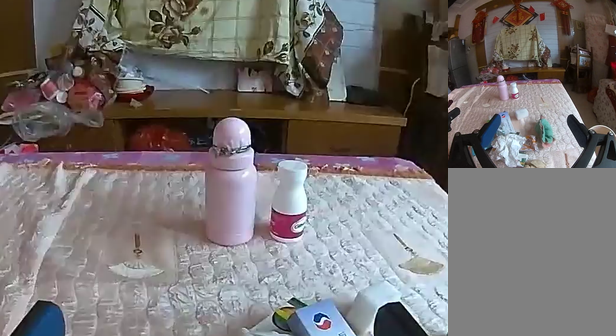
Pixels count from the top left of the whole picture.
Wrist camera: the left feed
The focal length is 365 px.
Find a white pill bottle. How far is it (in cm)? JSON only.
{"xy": [290, 203], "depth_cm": 48.0}
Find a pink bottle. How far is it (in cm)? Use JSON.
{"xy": [230, 191], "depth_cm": 46.1}
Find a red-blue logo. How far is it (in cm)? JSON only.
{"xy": [322, 321], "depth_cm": 30.5}
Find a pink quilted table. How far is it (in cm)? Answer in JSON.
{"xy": [129, 328], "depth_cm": 35.8}
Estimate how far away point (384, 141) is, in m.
1.472
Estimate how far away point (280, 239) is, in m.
0.503
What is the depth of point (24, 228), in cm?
52.4
